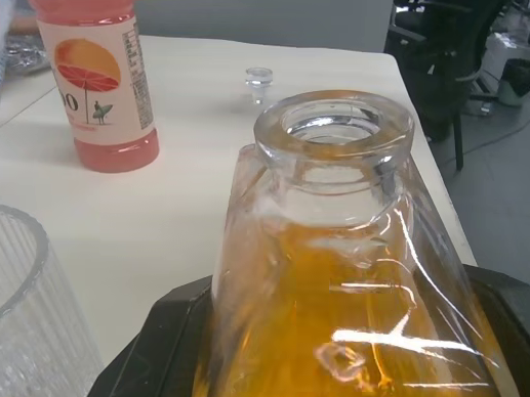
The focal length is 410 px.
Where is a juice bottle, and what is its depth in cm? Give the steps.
Position in the image: (89, 35)
Edges: (58, 88), (144, 73)
Size in pixels = sqrt((144 - 58)^2 + (88 - 73)^2) = 87 px
Physical size ≈ 5.9 cm
Depth = focal length * physical size / size in pixels = 410 * 5.9 / 87 = 27.8 cm
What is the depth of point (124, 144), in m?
0.30
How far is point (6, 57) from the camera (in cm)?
41.7
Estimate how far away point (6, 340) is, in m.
0.10
